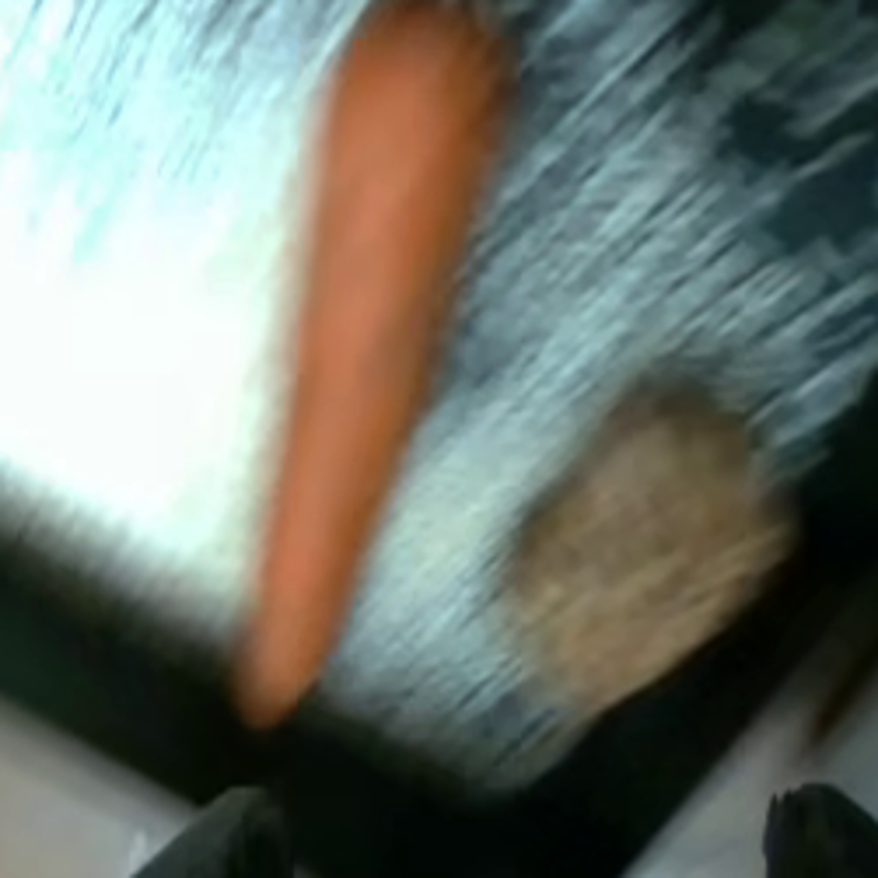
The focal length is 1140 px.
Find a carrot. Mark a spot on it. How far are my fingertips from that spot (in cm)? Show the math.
Where the fingertips would meet: at (518, 847), depth ≈ 9.5 cm
Carrot: at (407, 131), depth ≈ 17.5 cm
Ahead = object depth − fingertip depth = 17.5 − 9.5 = 8.0 cm
Right of the fingertips ≈ -1.8 cm
Down from the fingertips ≈ -8.2 cm
Total distance = √(ahead² + right² + down²) = √(8.0² + (-1.8)² + (-8.2)²) = 11.6 cm
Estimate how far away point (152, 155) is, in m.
0.202
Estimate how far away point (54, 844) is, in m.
0.265
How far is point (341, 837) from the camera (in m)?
0.246
